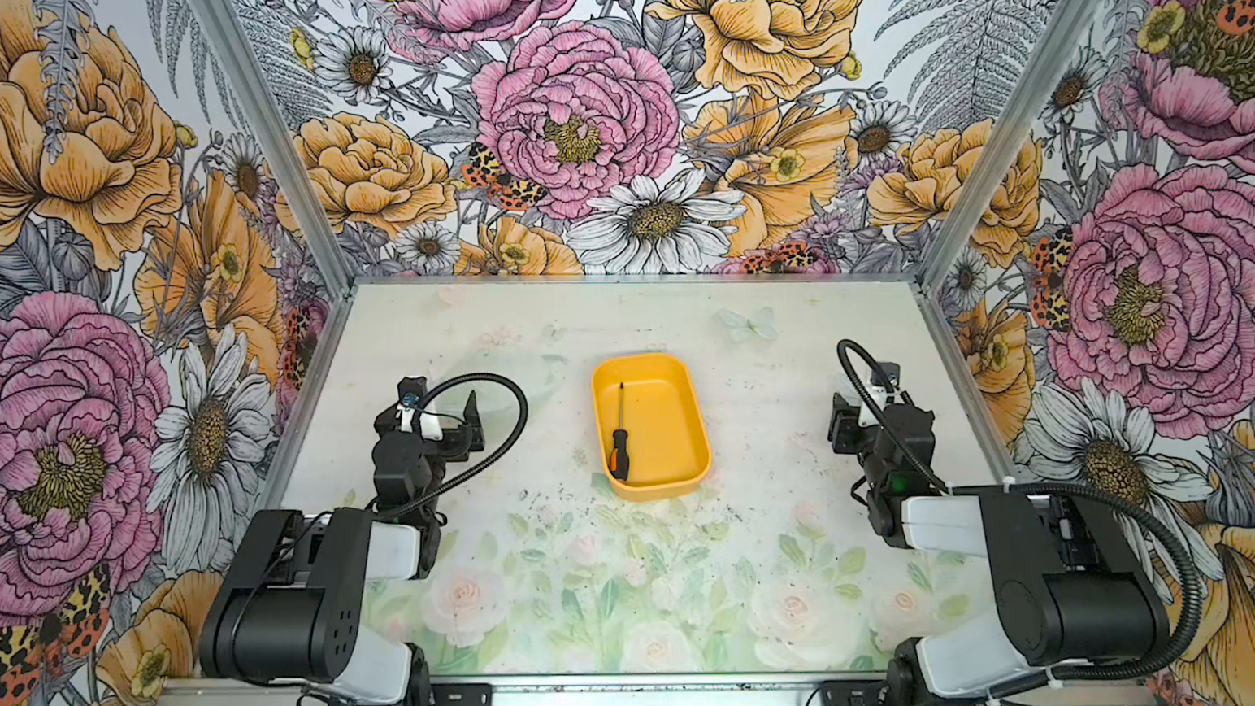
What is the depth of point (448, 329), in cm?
115.8
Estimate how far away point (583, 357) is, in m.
1.120
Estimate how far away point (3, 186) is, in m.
0.572
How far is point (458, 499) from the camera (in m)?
0.937
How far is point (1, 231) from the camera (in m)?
0.573
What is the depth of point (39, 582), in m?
0.612
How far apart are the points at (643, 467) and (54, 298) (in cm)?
74.5
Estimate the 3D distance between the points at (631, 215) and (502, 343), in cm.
33.8
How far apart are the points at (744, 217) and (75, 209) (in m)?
0.974
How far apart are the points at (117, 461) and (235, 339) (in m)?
0.261
